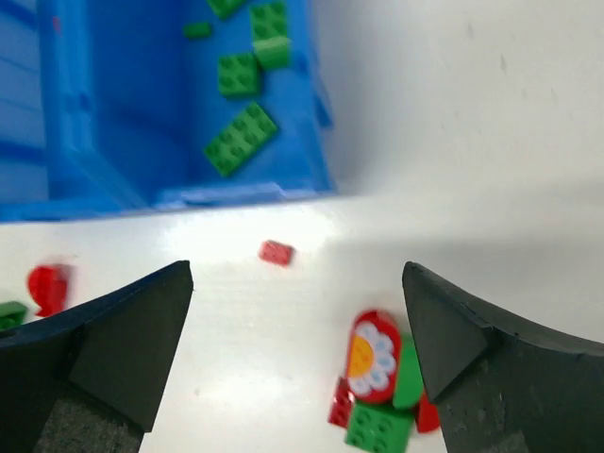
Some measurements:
> If this photo were rotated 90 degrees clockwise, would the long green brick at (410,382) end up nearer the top or bottom?
Bottom
> If the blue tray at (111,103) were slid straight up to the top edge of the photo, would it still be in the left half?
Yes
